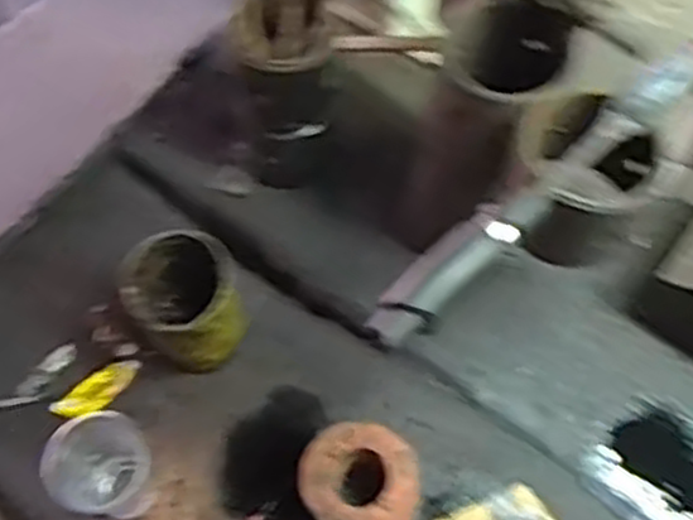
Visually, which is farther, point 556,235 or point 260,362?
point 260,362

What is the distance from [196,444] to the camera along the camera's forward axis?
74.4 centimetres

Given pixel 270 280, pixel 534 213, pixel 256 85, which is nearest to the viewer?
pixel 534 213

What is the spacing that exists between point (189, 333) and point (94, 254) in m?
0.177

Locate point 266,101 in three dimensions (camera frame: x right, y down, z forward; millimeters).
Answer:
(-63, -126, 753)

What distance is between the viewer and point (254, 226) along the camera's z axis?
32.55 inches

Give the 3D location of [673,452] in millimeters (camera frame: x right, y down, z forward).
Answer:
(253, 149, 740)

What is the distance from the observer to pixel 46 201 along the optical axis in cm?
82.4

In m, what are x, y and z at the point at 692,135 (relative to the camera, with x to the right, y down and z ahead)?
(0.505, -0.182, 1.398)

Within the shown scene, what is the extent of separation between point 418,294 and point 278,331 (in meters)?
0.288

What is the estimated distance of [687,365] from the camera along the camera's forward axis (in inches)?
30.70

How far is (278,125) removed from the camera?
773 mm

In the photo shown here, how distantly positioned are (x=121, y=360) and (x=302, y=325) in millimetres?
151

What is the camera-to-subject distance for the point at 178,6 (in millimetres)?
2054

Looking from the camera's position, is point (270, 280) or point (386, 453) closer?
point (386, 453)

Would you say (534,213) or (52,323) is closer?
(534,213)

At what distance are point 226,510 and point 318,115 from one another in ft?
1.037

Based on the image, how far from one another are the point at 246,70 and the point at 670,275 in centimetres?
36.1

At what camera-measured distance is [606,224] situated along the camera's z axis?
61.3 cm

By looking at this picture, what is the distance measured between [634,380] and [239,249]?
0.347 meters

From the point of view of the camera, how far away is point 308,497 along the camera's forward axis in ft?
2.159

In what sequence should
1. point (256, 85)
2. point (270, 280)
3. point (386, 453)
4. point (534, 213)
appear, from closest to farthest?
point (534, 213), point (386, 453), point (256, 85), point (270, 280)

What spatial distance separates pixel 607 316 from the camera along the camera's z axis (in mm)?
793
